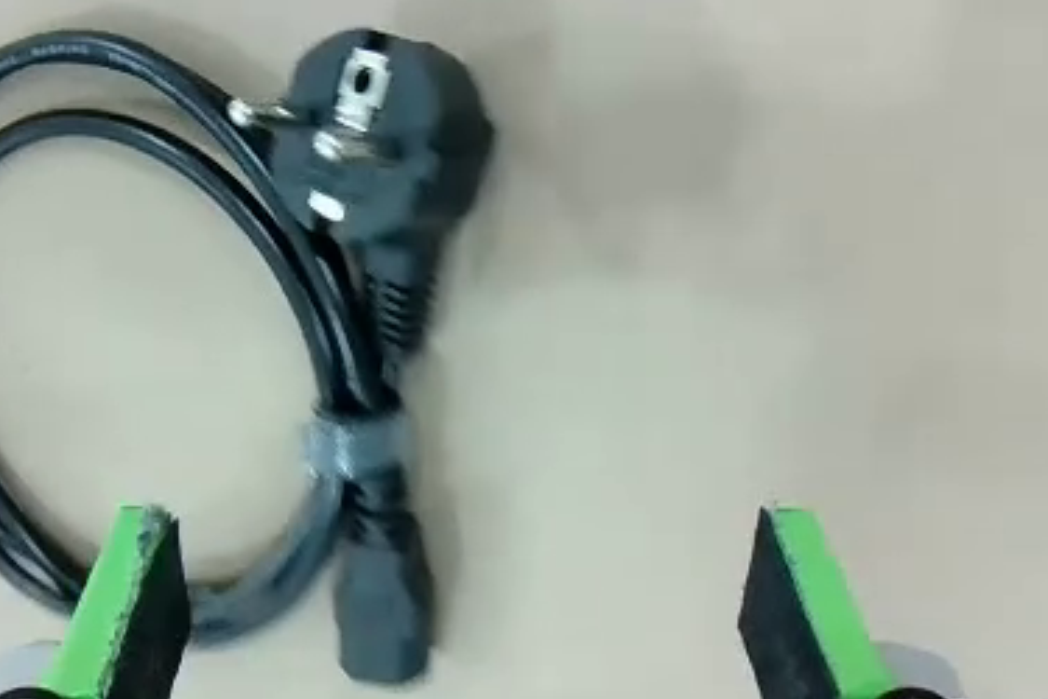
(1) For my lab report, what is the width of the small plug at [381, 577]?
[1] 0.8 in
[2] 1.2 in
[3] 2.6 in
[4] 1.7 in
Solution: 1
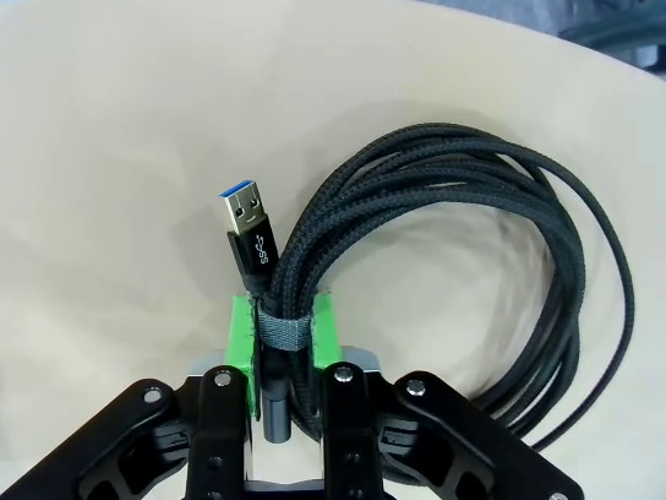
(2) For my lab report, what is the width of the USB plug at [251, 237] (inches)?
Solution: 0.5 in
